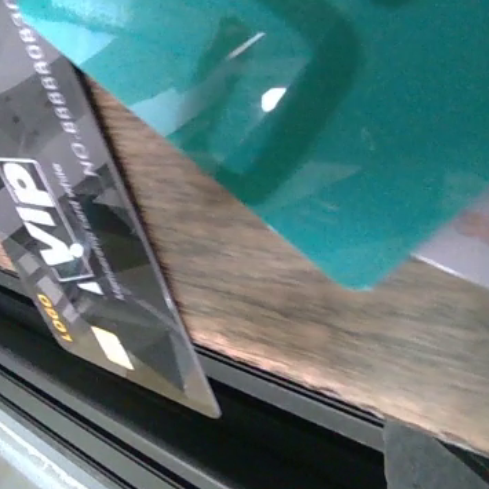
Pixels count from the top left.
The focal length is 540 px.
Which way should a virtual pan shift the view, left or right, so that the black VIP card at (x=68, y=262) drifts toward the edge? right
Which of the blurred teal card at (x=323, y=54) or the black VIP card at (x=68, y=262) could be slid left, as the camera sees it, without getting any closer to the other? the black VIP card
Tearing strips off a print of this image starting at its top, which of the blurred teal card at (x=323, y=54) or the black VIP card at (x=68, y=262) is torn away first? the blurred teal card
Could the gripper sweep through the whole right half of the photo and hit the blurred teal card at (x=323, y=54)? yes
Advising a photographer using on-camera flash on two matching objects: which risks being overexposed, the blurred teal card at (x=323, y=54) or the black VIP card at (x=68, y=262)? the blurred teal card
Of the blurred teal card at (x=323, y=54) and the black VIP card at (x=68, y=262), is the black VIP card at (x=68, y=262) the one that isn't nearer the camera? yes
